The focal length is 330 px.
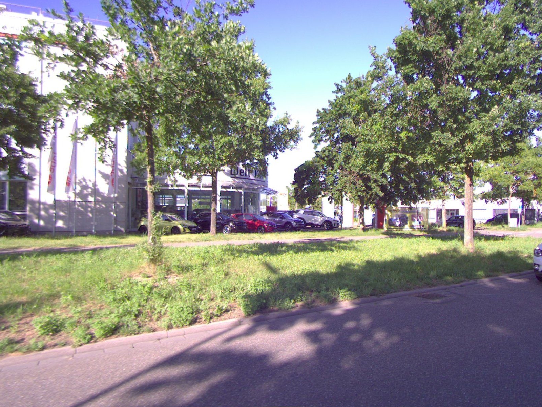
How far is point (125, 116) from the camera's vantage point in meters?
6.31

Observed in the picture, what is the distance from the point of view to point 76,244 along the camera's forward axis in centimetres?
1386

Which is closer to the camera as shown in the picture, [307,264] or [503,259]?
[307,264]

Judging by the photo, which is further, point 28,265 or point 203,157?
point 203,157

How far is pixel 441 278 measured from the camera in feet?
24.5

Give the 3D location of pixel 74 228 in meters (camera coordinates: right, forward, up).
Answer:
(-12.70, 22.10, -1.55)

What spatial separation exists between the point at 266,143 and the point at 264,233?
6.16 m

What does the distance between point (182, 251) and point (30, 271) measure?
160 inches

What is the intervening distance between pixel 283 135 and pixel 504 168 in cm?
2854

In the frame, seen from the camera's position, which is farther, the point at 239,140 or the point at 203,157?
the point at 239,140

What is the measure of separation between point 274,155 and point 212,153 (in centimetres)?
369

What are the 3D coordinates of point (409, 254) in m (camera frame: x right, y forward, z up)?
(4.63, 10.97, -1.63)

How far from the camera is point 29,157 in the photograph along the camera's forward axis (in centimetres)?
1735

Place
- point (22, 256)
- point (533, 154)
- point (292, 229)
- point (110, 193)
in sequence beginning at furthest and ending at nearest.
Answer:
point (533, 154) → point (292, 229) → point (110, 193) → point (22, 256)

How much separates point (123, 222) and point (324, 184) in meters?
13.9

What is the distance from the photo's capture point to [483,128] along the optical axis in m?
11.8

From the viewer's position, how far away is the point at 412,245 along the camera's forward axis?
13.8 meters

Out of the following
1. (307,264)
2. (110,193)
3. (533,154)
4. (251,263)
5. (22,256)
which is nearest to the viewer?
(307,264)

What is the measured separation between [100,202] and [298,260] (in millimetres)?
17865

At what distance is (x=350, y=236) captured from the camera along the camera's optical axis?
19.1m

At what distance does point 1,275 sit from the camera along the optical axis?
23.2ft

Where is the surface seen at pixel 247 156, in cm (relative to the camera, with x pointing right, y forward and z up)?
(-128, 1854, 247)

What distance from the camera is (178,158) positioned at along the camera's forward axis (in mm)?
16496
